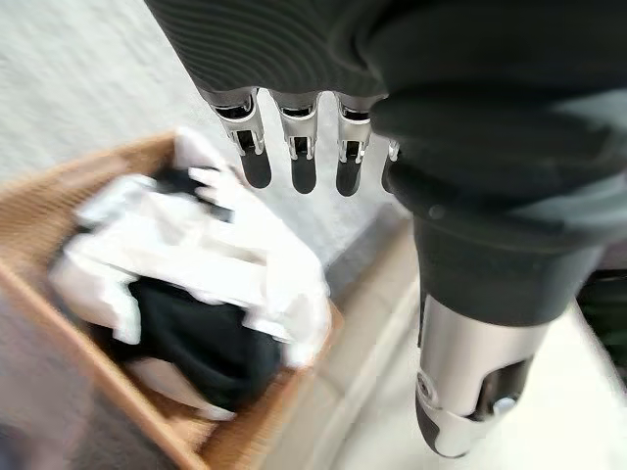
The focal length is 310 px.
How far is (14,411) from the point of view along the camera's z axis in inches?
14.67

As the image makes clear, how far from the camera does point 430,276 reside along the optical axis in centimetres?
7.6

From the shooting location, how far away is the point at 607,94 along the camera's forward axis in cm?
4.3

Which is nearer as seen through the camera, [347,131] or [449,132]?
[449,132]

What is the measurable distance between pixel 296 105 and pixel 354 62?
3.40 inches

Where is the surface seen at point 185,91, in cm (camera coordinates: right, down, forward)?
(-31.8, -38.1, 72.8)

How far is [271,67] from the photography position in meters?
0.078

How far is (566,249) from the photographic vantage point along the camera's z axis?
0.055 m

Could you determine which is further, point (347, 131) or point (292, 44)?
point (347, 131)

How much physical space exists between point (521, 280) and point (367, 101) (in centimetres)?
10.1

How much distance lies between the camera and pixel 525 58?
43 millimetres

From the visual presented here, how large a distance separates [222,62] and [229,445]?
486 millimetres

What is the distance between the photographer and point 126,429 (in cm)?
42.3

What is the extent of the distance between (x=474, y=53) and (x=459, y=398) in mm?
81

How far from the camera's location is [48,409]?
15.46 inches

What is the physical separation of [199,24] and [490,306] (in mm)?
93

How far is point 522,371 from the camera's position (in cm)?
7.8

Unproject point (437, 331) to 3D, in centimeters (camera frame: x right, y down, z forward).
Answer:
(3.1, 2.1, 8.1)

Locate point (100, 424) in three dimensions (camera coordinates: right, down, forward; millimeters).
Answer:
(-297, 232, 414)

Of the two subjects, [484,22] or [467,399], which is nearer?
[484,22]

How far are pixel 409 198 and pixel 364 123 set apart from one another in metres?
0.096

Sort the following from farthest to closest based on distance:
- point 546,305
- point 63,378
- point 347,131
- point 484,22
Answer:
point 63,378
point 347,131
point 546,305
point 484,22

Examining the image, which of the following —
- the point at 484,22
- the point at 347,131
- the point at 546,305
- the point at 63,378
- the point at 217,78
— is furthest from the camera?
the point at 63,378
